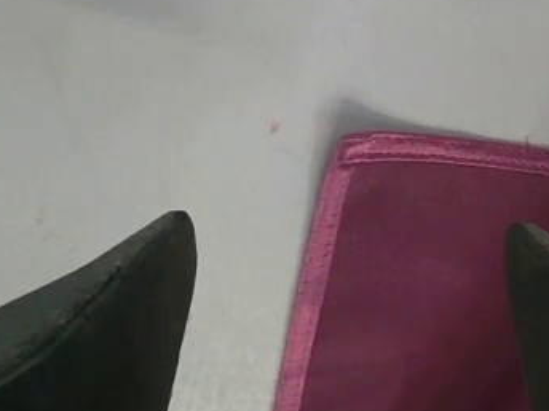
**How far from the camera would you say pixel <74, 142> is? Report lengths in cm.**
I'd say 19.0cm.

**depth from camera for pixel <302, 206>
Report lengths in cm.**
19.9cm or so.

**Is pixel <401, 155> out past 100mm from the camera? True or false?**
true

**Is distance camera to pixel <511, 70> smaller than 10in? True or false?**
true

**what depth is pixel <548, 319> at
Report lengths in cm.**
11.5cm from the camera.

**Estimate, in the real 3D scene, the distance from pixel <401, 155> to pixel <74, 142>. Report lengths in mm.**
roughly 90mm

